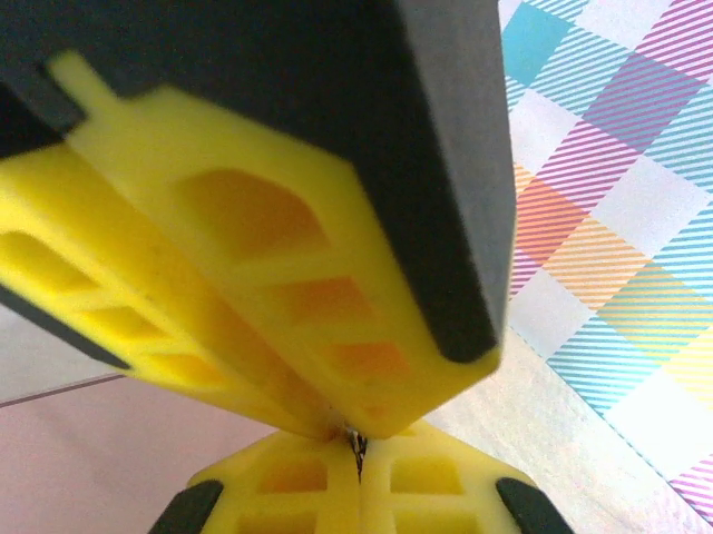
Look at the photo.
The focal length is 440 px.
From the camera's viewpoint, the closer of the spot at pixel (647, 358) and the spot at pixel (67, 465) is the spot at pixel (67, 465).
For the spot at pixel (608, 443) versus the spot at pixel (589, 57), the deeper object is the spot at pixel (589, 57).
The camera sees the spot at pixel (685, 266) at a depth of 0.473 m.
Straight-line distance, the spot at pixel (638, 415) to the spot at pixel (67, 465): 0.569 m.
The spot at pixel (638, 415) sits 0.497 m from the camera.
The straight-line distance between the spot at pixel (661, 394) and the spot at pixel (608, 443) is 0.090 m.
